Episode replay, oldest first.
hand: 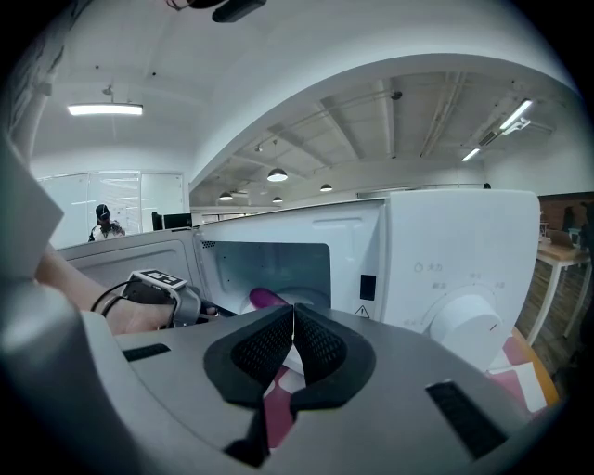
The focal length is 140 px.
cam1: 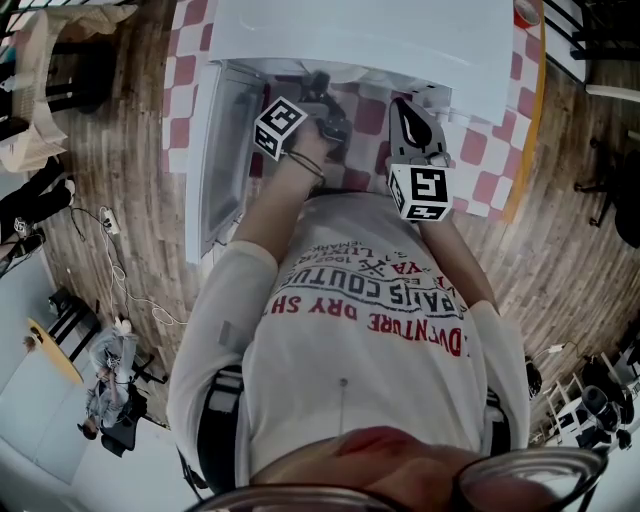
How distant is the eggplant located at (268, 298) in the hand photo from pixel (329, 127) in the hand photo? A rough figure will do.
Somewhere around 4.6 meters.
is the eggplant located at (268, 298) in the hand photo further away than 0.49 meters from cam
No.
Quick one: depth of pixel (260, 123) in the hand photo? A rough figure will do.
Approximately 1.4 meters.
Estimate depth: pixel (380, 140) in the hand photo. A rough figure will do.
About 3.8 meters.
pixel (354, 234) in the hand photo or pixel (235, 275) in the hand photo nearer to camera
Should be pixel (354, 234) in the hand photo.
